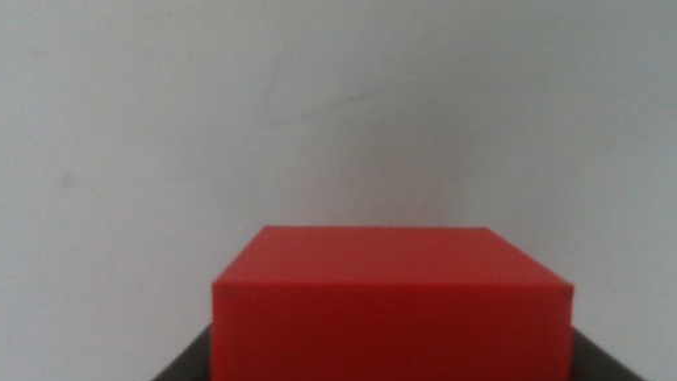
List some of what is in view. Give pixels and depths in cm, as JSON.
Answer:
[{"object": "red cube", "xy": [389, 329], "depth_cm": 8.6}]

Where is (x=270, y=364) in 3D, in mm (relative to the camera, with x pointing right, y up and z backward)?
(-10, -25, -86)

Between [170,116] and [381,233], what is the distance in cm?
6.5

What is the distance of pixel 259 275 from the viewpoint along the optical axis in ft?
0.297

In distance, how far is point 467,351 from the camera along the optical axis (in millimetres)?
86

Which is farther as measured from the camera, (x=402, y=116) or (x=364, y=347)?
(x=402, y=116)

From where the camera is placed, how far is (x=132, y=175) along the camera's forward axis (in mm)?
159

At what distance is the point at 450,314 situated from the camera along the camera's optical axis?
8.6 centimetres

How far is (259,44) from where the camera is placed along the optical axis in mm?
158

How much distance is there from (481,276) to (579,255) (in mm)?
85

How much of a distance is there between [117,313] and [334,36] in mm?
93

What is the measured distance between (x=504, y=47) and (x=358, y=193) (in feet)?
0.182

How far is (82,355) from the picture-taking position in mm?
161

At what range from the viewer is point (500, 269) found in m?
0.097

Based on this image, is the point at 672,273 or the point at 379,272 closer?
the point at 379,272

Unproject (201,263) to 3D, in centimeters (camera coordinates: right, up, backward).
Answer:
(-3.6, -2.0, -16.1)

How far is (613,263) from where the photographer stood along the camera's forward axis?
0.164m
